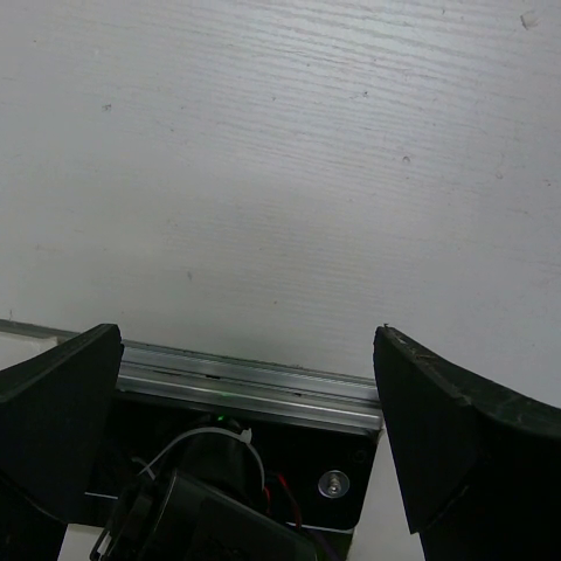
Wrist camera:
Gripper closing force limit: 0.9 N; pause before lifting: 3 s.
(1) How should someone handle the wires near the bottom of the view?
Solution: Move them gently and avoid pulling or pinching them.
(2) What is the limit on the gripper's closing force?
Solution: The gripper's closing force limit is 0.9 N.
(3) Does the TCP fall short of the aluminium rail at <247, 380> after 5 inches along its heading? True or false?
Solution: false
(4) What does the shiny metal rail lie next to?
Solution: It runs along the edge of the pale, wood-grained surface.
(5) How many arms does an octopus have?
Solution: An octopus has eight arms.
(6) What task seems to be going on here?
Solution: Unclear, as the gripper isn't holding anything
